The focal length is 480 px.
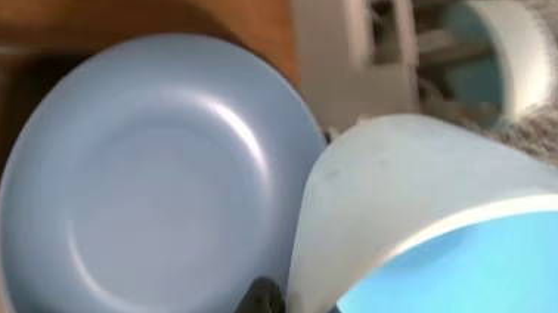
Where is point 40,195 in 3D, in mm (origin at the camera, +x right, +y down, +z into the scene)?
(-123, 20, 248)

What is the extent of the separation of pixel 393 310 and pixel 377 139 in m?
0.055

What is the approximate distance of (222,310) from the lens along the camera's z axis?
31.4 centimetres

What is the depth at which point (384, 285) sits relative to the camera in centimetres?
14.8

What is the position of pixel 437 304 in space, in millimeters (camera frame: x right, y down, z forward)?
(47, 44, 144)

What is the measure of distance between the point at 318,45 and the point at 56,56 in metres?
0.183

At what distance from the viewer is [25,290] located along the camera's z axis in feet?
0.739

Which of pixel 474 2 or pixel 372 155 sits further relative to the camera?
pixel 474 2

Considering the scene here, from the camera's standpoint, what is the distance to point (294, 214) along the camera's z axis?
0.334 metres

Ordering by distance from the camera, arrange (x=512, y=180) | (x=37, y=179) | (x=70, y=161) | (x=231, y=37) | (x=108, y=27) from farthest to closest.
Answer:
(x=231, y=37)
(x=108, y=27)
(x=70, y=161)
(x=37, y=179)
(x=512, y=180)

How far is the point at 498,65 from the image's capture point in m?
0.368

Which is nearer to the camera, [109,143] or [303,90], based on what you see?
[109,143]

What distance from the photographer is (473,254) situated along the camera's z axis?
14.2 centimetres

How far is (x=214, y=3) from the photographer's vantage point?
332 millimetres

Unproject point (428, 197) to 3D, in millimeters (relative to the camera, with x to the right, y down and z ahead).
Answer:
(25, 7, 81)

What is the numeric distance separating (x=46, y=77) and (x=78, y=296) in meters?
0.120

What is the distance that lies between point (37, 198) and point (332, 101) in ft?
0.671

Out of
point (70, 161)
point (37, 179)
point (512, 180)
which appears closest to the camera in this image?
point (512, 180)

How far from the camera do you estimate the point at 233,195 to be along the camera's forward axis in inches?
12.95

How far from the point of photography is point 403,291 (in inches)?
5.82

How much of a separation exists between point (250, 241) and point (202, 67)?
0.124 metres

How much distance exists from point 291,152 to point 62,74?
14.9 cm

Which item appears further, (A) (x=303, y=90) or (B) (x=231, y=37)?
(A) (x=303, y=90)
